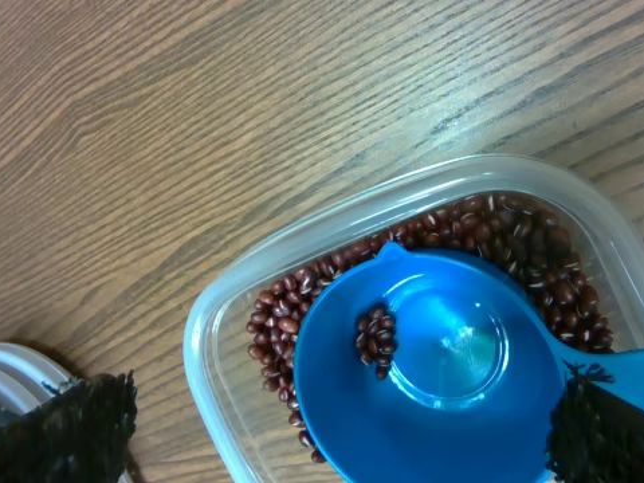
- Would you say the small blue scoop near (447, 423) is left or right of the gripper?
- Right.
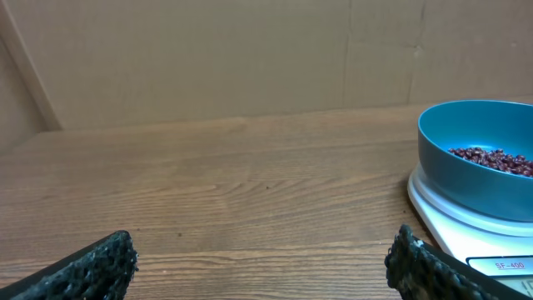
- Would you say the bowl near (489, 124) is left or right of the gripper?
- Right.
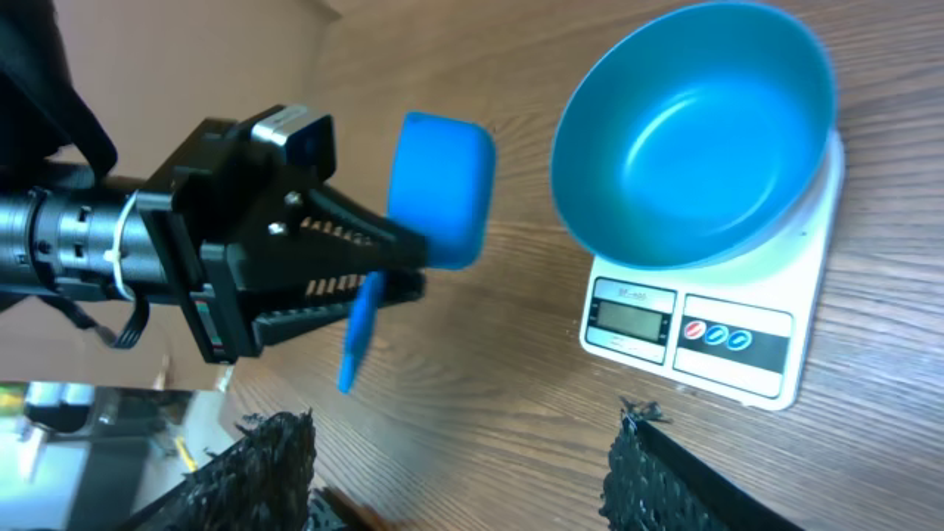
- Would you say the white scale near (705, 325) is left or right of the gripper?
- Right.
